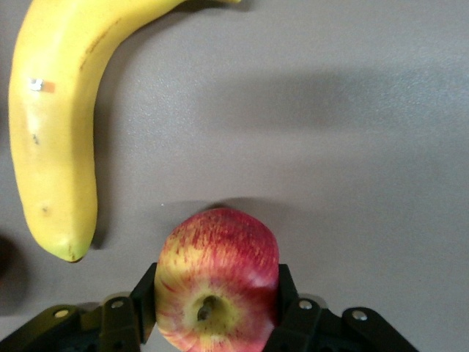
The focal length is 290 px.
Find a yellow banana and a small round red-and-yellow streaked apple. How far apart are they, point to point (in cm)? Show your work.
Yellow banana: pixel (69, 38), depth ≈ 13.2 cm
Small round red-and-yellow streaked apple: pixel (217, 274), depth ≈ 12.2 cm
Gap across the image ≈ 12.8 cm
Depth gap = 13.2 − 12.2 = 1.0 cm
Distance = √(gap across the image² + depth gap²) = √(12.8² + 1.0²) = 12.8 cm
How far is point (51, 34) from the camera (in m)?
0.130
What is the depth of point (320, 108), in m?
0.167
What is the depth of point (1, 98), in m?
0.176
